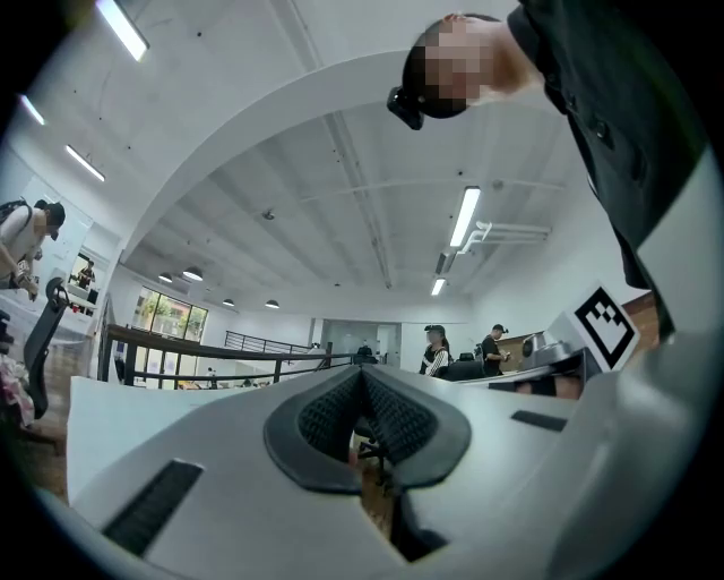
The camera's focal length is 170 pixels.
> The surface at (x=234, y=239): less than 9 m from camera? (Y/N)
Y
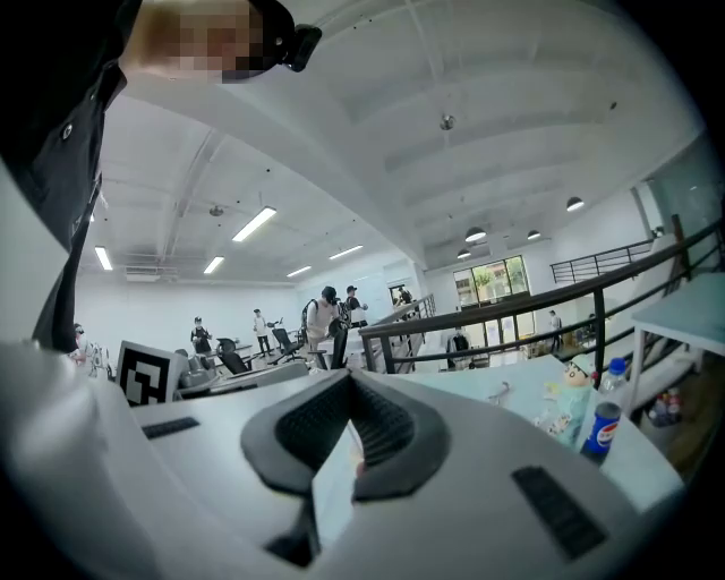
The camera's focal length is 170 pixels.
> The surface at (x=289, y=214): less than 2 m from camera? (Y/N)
N
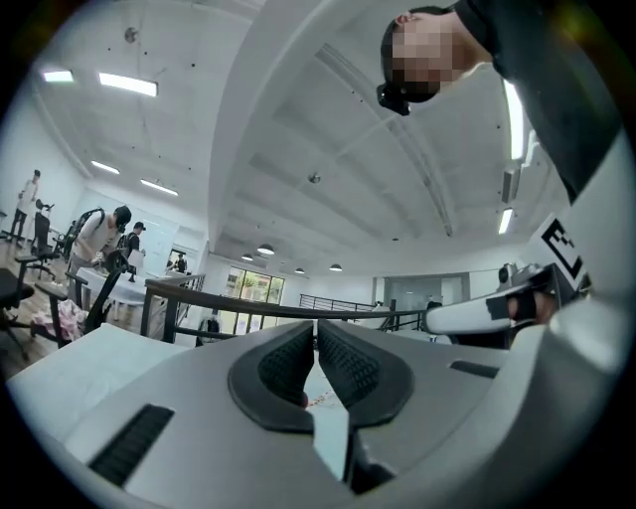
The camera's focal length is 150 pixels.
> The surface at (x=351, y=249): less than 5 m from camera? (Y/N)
N
